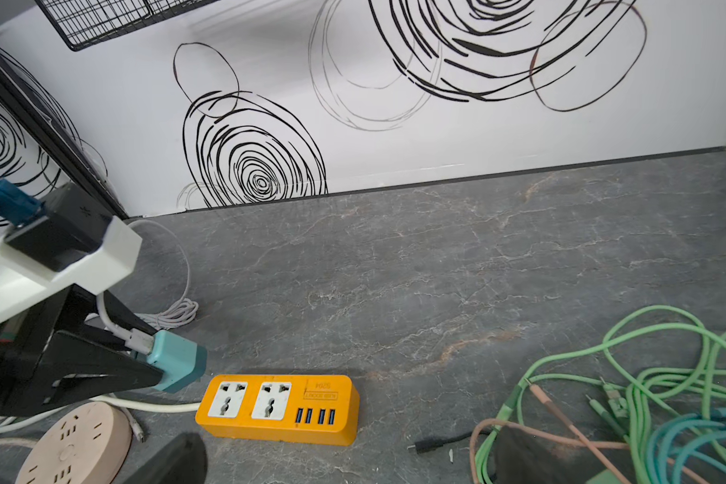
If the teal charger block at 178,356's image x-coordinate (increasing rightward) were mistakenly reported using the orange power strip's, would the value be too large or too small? Too large
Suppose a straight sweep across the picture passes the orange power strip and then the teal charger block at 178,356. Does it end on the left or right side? Left
